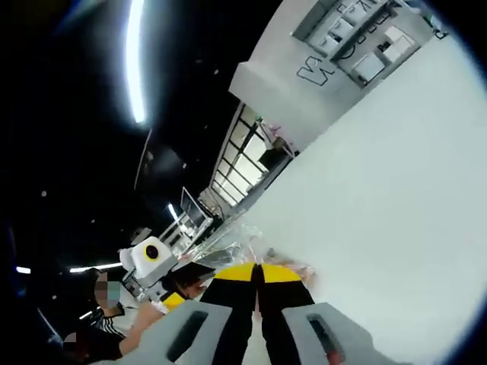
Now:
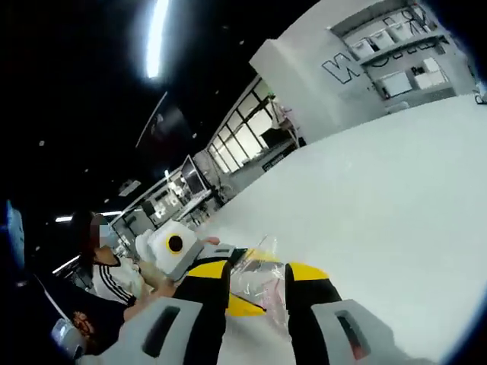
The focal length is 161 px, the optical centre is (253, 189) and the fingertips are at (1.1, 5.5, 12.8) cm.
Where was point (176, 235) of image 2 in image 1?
[152, 245]
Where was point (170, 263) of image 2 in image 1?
[146, 268]
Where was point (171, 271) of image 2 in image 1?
[146, 275]
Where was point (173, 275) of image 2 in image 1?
[148, 279]
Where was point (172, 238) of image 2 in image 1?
[148, 247]
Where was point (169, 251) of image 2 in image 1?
[146, 258]
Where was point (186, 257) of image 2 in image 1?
[163, 266]
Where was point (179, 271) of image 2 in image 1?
[155, 276]
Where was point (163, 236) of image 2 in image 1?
[141, 246]
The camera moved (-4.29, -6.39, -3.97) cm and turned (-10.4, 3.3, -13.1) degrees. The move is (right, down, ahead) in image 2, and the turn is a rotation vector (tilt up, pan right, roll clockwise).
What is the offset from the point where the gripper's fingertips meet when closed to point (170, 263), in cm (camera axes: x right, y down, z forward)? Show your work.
Match in image 1: (146, 268)
Lens distortion: large, but it has little effect on this depth
Corrected for the turn = (146, 268) rotated by (10.4, -3.3, 13.1) degrees = (127, 211)
Disparity in y = 211 - 263 = -52 px
Pixels from centre = 211 - 189 = 22 px
Depth = (focal length × move down - pixels from centre × move ahead) / disparity = (161 × (-6.39) - 22 × (-3.97)) / (-52) = (-1028.79 - (-87.34)) / (-52) = -941.45 / (-52) = 18.1 cm
Right of the camera ≈ -11.4 cm
Down from the camera ≈ 10.2 cm
Offset = (right, down, depth) - fingertips = (-11.4, 10.2, 18.1) - (1.1, 5.5, 12.8) = (-12.5, 4.7, 5.3) cm
Is that point where the fingertips would close? no
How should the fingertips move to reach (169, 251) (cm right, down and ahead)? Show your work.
Match in image 1: (146, 258)
Lens distortion: large, but it has little effect on this depth
Corrected for the turn = (146, 258) rotated by (10.4, -3.3, 13.1) degrees = (128, 202)
Disparity in y = 202 - 251 = -49 px
Pixels from centre = 202 - 189 = 13 px
Depth = (focal length × move down - pixels from centre × move ahead) / disparity = (161 × (-6.39) - 13 × (-3.97)) / (-49) = (-1028.79 - (-51.61)) / (-49) = -977.18 / (-49) = 19.9 cm
Right of the camera ≈ -12.2 cm
Down from the camera ≈ 9.1 cm
Offset = (right, down, depth) - fingertips = (-12.2, 9.1, 19.9) - (1.1, 5.5, 12.8) = (-13.3, 3.6, 7.1) cm
Is that point where the fingertips would close? no
